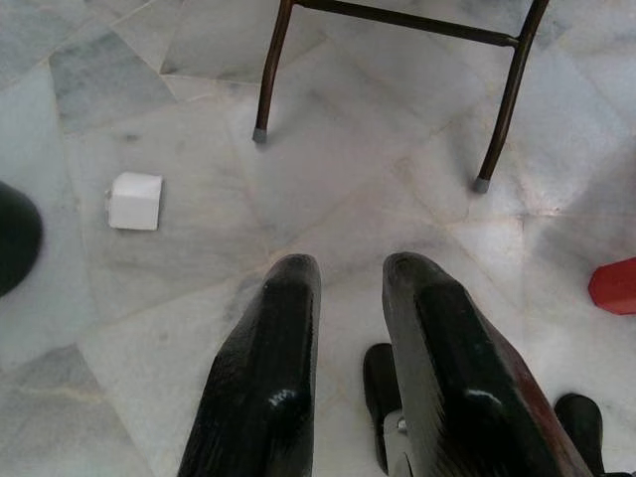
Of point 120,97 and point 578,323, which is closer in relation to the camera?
point 578,323

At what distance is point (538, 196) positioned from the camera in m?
0.716

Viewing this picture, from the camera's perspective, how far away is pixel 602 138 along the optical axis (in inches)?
29.08

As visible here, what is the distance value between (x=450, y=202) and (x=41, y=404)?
777 millimetres

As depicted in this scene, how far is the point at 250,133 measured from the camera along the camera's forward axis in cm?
77.0

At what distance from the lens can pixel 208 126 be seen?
2.556 ft

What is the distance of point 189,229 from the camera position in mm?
733

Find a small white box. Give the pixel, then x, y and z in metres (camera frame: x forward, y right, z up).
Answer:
(134, 199), at (0.734, -0.338, 0.073)

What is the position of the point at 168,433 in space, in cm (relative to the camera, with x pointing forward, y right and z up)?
(65.8, -24.8, -31.3)

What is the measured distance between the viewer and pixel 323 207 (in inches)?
28.68

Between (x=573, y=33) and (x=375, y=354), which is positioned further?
(x=573, y=33)

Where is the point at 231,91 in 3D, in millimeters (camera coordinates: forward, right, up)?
(795, -178, 289)

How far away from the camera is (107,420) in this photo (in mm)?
669

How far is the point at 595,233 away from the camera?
698mm

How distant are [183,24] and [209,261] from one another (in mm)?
509

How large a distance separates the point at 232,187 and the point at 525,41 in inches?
20.93

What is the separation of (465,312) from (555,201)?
29.76 inches
